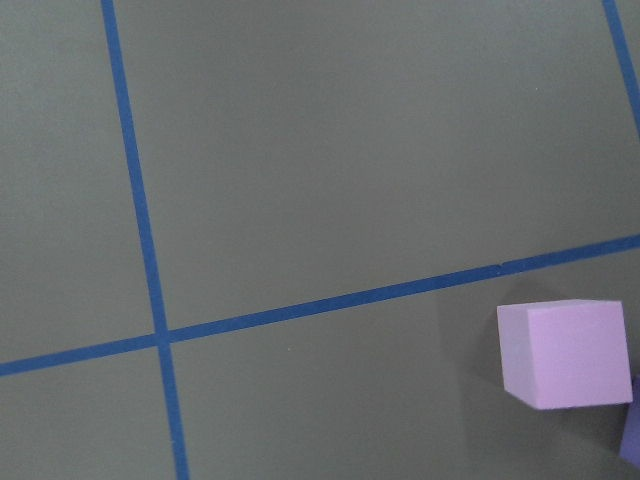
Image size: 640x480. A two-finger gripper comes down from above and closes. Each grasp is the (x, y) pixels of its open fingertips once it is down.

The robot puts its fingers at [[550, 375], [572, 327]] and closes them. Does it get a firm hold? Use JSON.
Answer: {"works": false, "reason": "too_narrow"}

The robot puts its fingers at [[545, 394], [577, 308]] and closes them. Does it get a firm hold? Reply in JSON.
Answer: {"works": false, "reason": "too_narrow"}

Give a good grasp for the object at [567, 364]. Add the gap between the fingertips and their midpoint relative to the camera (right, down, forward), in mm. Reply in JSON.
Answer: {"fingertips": [[540, 284], [578, 411]], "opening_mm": 87, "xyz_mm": [161, 71, 311]}

